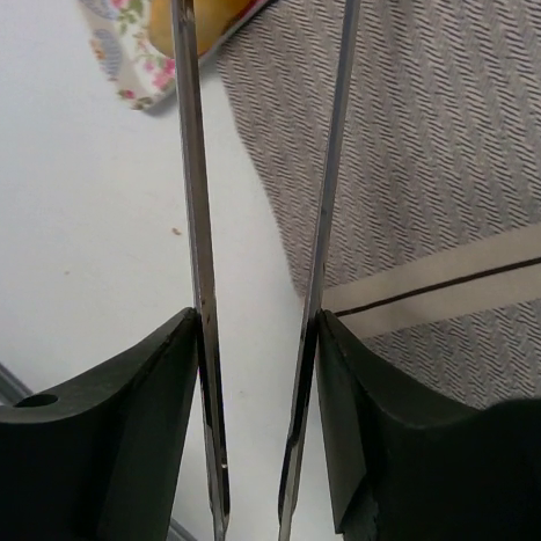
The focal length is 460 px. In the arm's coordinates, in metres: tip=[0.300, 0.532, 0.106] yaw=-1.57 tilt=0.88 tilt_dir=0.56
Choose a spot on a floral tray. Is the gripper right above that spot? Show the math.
Floral tray: at (116, 8)
Where the gripper would land: (355, 281)
Offset right in the image ~ -0.152 m
Offset up in the image ~ 0.145 m
Image right, in the arm's axes = (cos(yaw), sin(yaw)) = (cos(-1.57), sin(-1.57)) = (0.001, -1.000)
Image up, in the arm's axes = (-sin(yaw), cos(yaw)) = (1.000, 0.001)
Move = offset right * image right + offset up * image up = -0.152 * (0.001, -1.000) + 0.145 * (1.000, 0.001) = (0.145, 0.152) m
Goal = tip + move = (0.300, 0.532) + (0.145, 0.152) = (0.445, 0.684) m
Distance to move = sqrt(0.145**2 + 0.152**2) = 0.210 m
Lined up (within 0.02 m)? 0.210 >= 0.02, so no
